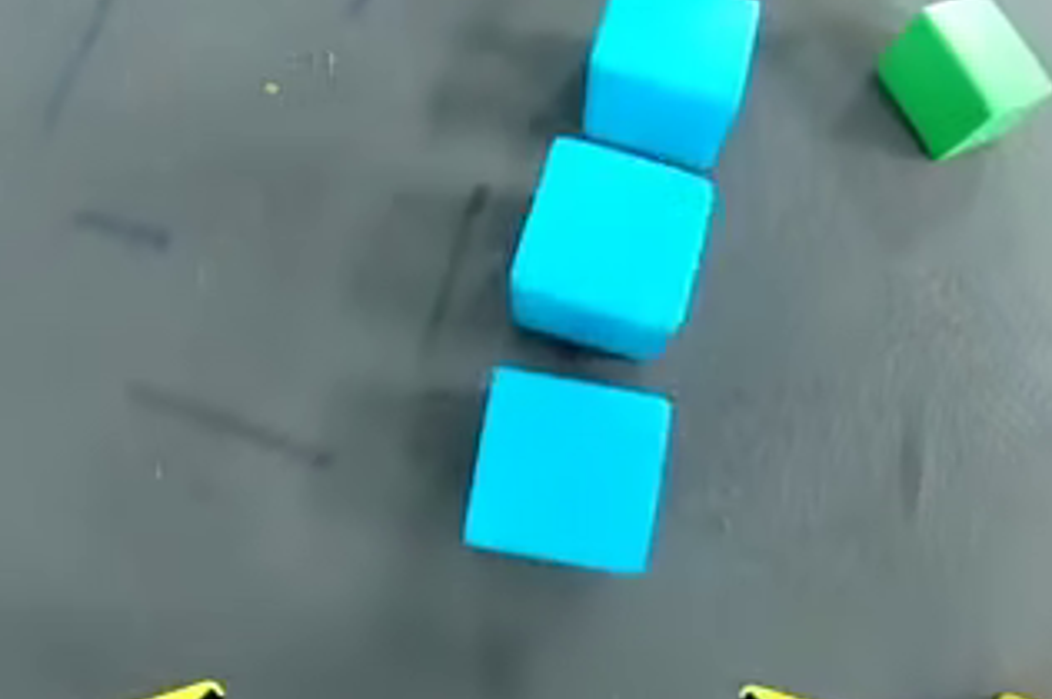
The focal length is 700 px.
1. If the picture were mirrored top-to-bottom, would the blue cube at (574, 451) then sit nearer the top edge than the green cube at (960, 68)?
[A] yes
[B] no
A
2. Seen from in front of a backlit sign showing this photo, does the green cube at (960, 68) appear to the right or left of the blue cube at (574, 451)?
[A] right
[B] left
A
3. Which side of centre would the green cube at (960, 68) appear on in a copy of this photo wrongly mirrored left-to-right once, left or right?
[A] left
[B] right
A
